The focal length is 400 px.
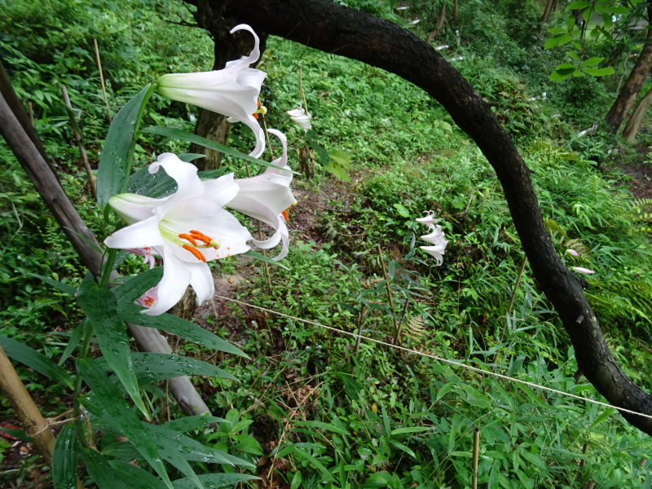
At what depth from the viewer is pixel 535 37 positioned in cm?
813

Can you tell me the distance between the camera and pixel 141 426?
53 centimetres

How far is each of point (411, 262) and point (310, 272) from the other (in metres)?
0.80

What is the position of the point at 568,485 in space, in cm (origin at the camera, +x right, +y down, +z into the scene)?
(86, 86, 143)

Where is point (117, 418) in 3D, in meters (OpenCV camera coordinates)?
(-0.27, 0.22, 0.51)

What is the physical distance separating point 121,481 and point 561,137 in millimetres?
5718

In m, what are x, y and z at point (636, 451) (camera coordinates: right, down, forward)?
(1.11, 0.74, 1.44)

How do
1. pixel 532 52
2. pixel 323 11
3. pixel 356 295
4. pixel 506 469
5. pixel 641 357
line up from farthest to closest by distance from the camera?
1. pixel 532 52
2. pixel 641 357
3. pixel 356 295
4. pixel 506 469
5. pixel 323 11

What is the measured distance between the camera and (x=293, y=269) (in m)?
2.00

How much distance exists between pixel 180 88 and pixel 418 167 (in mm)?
3011

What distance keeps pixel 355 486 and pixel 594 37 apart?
5.02ft

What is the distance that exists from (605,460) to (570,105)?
19.9ft

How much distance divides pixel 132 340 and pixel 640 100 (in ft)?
23.7

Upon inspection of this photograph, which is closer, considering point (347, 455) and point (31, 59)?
point (347, 455)

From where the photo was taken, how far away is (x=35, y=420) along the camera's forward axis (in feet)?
1.93

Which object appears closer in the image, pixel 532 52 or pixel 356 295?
pixel 356 295

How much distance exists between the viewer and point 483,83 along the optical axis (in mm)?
5230

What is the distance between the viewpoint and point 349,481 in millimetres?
1229

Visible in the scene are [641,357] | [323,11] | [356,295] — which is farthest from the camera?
[641,357]

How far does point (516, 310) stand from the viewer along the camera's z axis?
2.32 meters

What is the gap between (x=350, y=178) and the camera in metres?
3.09

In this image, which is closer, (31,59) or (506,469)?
(506,469)

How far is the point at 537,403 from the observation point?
54.6 inches
